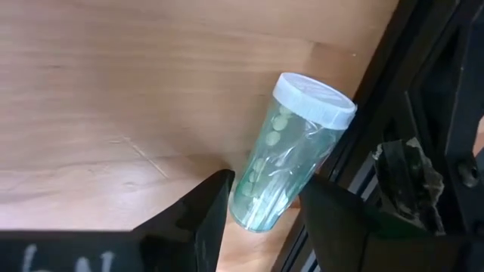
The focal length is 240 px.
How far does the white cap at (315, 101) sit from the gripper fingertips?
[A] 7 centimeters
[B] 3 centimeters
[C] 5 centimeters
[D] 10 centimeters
C
